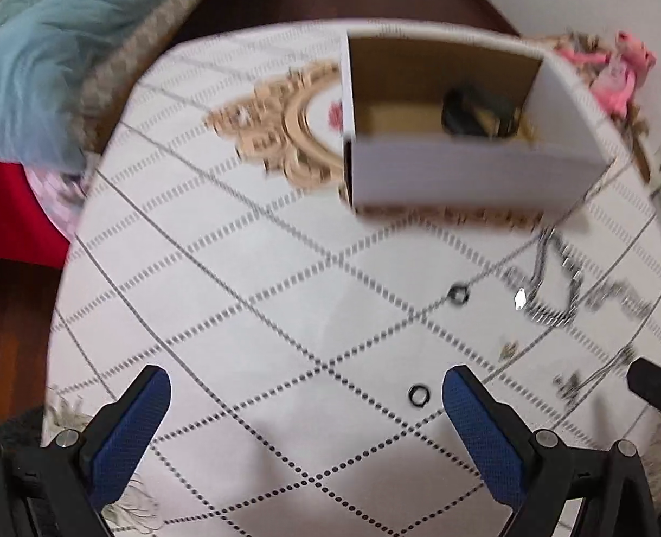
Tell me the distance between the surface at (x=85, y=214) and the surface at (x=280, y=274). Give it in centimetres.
Measured point to point, the surface at (x=85, y=214) and the surface at (x=280, y=274) are 20.1 cm apart.
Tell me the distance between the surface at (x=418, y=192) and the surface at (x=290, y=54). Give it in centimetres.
Measured point to point, the surface at (x=418, y=192) and the surface at (x=290, y=54) are 23.1 cm apart.
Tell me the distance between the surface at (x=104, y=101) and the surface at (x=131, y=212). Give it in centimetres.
Measured point to point, the surface at (x=104, y=101) and the surface at (x=131, y=212) are 30.7 cm apart.
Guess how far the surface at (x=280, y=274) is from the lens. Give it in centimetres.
The depth of the surface at (x=280, y=274) is 20.9 cm.
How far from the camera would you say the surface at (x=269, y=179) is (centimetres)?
The estimated depth of the surface at (x=269, y=179) from the camera is 23.9 cm.
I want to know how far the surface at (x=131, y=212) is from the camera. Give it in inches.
Relative to the camera, the surface at (x=131, y=212) sits at a depth of 9.3 in.
